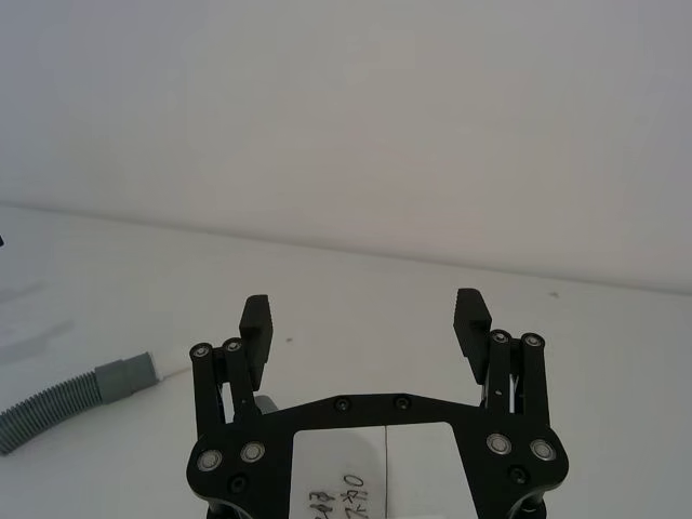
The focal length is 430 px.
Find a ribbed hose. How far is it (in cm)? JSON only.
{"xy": [54, 403], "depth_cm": 26.8}
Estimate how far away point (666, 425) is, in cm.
30.0
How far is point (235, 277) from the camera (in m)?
0.413
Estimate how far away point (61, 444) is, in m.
0.264
